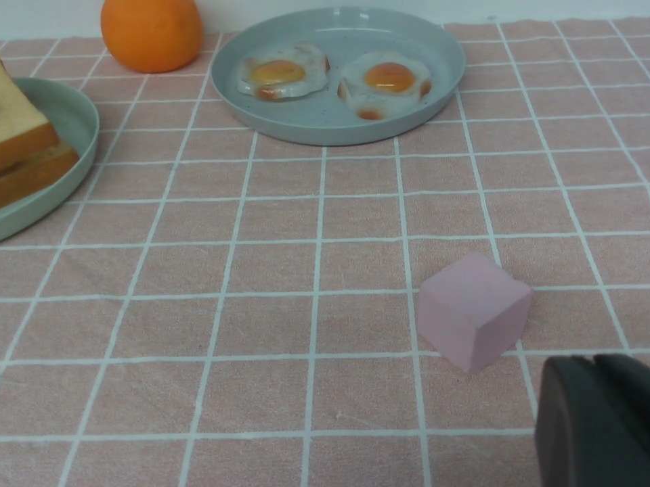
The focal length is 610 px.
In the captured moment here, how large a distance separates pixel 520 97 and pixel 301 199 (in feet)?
0.622

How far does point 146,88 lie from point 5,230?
180 mm

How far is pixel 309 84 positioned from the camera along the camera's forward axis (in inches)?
18.02

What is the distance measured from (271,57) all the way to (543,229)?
263mm

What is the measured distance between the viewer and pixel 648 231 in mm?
332

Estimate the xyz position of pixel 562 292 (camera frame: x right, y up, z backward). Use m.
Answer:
(0.119, -0.025, -0.304)

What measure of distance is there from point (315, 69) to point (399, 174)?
135mm

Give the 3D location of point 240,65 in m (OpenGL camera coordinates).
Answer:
(-0.066, 0.139, -0.487)

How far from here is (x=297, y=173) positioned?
0.392m

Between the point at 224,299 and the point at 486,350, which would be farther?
the point at 224,299

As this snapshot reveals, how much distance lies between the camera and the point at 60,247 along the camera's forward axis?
1.161 ft

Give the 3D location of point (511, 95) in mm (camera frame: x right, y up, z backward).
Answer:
(137, 109, -449)

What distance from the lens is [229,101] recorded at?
45.1cm

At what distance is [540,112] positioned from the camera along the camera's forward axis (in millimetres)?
429

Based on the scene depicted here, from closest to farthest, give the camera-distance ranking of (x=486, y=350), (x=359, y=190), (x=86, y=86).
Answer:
(x=486, y=350) → (x=359, y=190) → (x=86, y=86)

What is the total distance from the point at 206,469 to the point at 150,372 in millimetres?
59

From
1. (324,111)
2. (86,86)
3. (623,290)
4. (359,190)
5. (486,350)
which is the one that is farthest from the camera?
(86,86)

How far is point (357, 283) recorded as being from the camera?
0.317m

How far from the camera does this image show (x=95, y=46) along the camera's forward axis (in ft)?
1.801

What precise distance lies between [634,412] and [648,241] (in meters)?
0.270

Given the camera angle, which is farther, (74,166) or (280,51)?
(280,51)

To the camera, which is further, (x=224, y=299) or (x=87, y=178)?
(x=87, y=178)

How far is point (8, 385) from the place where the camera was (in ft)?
0.938
